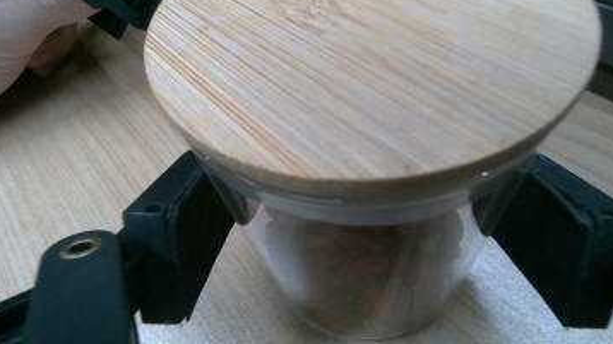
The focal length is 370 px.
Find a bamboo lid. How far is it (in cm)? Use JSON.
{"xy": [374, 53], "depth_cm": 5.4}
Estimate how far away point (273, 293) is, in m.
0.115
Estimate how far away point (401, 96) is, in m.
0.050
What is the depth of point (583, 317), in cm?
6.8
